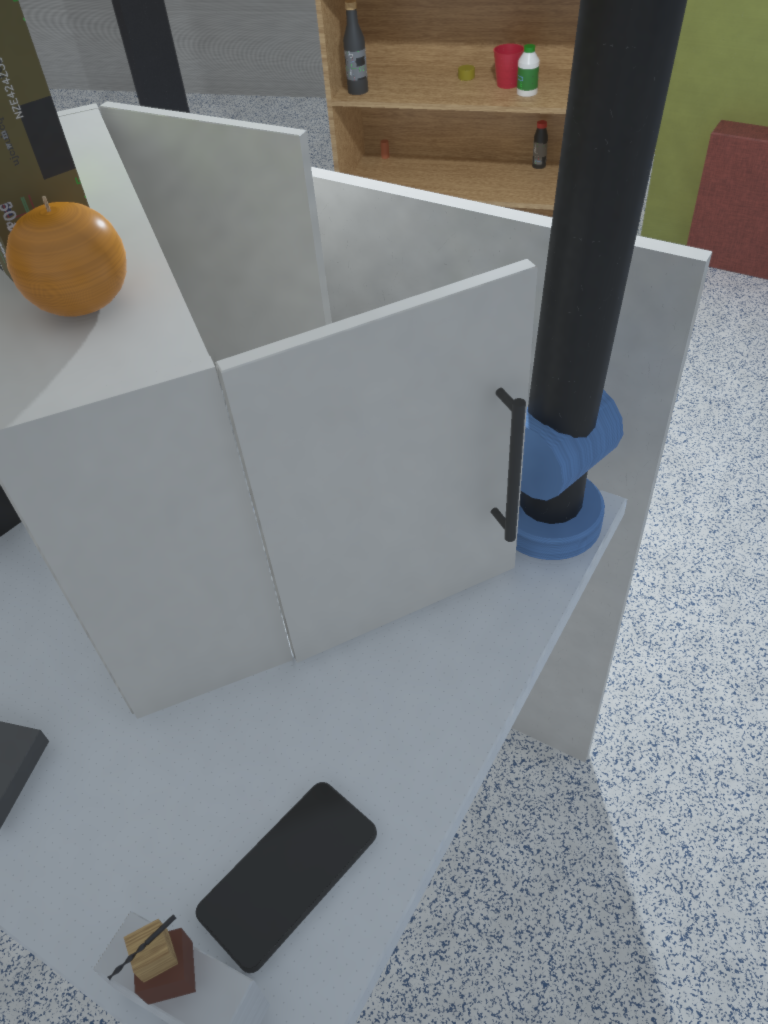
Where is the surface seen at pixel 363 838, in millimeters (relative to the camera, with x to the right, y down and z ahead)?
(-17, 274, 700)

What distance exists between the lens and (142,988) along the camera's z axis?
1.798ft

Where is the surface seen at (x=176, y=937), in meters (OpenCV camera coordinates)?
(-0.141, 0.290, 0.568)

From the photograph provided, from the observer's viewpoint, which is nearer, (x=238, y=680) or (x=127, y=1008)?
(x=127, y=1008)

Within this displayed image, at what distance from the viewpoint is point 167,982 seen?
1.803ft

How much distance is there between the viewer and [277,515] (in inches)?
26.74

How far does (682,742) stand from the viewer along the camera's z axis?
62.68 inches

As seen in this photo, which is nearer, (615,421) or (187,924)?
(187,924)

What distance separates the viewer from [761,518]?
195.7 cm

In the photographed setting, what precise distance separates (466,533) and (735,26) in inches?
86.18

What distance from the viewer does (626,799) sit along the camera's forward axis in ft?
5.002

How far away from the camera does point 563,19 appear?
2.335 metres

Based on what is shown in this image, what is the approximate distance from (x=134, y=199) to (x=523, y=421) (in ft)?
1.310

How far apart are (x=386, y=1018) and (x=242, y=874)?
0.810 metres

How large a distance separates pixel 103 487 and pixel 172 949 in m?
0.319

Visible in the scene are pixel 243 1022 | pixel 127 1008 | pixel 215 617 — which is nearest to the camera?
pixel 243 1022

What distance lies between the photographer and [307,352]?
0.585 m
